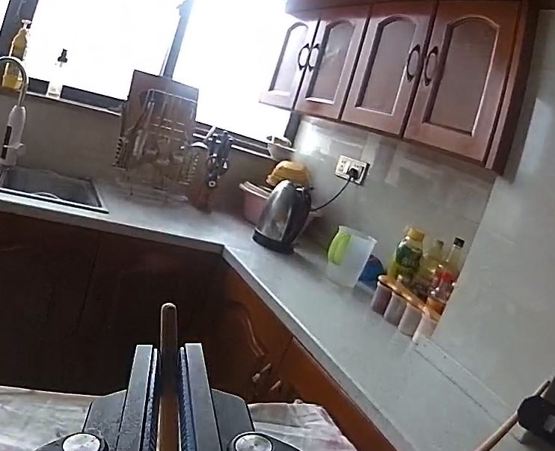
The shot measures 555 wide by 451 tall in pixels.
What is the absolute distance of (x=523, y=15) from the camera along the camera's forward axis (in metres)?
0.902

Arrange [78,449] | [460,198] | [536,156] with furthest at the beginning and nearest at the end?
[460,198] → [536,156] → [78,449]

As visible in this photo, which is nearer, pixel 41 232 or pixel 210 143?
pixel 41 232

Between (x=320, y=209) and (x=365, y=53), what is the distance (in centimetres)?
70.8

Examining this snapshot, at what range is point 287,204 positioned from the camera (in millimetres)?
1508

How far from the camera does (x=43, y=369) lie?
4.078 feet

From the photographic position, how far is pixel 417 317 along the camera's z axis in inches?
45.12

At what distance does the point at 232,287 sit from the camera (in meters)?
1.273

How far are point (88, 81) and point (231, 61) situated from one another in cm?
64.4

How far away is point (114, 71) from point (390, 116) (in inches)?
45.09

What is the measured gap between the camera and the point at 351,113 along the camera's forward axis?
4.662 ft

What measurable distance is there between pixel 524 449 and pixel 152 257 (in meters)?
1.076

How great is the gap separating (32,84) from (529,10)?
165.2cm

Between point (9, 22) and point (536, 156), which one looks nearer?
point (536, 156)

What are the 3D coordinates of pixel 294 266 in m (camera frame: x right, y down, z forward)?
(0.053, 0.125, 1.425)

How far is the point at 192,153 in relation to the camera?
64.63 inches

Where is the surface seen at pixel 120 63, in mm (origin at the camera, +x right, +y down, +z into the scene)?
(-625, -679, 1753)

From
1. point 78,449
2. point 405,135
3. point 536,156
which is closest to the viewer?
point 78,449

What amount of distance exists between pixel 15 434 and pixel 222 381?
0.805 m

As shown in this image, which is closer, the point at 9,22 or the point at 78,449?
the point at 78,449

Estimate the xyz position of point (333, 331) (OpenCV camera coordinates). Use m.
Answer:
(0.132, 0.233, 1.011)

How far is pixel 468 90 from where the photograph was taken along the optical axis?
1.051m

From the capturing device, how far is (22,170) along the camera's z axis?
53.42 inches
